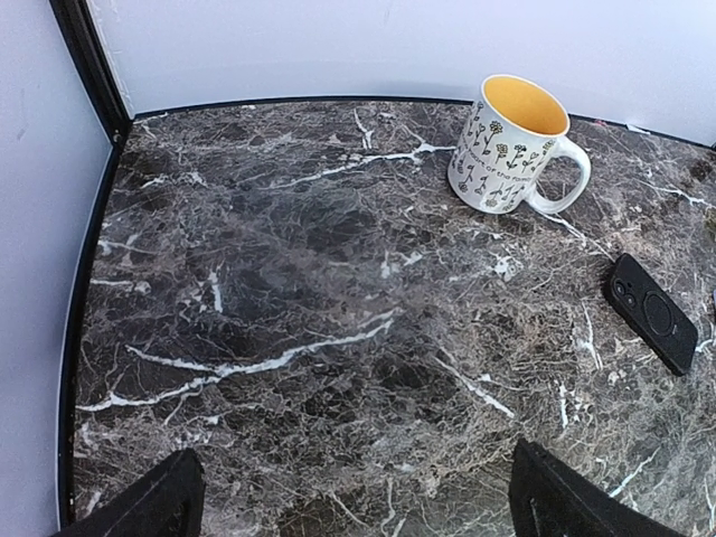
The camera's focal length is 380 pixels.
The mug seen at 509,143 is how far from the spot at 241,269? Around 25 centimetres.
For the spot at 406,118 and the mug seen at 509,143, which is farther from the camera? The spot at 406,118.
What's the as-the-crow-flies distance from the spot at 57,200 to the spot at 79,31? Around 19 centimetres.
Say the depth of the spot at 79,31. Around 30 centimetres.
